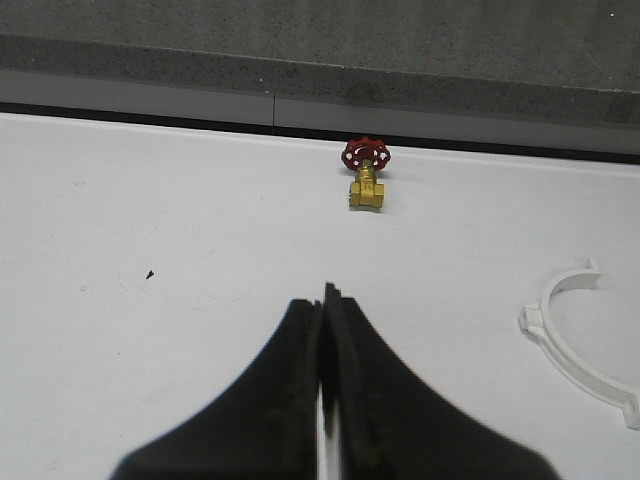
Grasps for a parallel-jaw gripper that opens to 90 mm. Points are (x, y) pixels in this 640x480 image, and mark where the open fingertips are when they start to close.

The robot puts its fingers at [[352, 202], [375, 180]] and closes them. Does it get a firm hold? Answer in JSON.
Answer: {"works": false, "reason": "finger_hits_object"}

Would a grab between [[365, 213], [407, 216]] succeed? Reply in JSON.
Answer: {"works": false, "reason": "misses"}

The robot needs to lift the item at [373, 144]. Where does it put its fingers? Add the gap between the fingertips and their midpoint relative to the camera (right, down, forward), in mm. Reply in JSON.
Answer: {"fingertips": [[345, 174], [385, 178]], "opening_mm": 42, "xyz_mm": [47, -44, 516]}

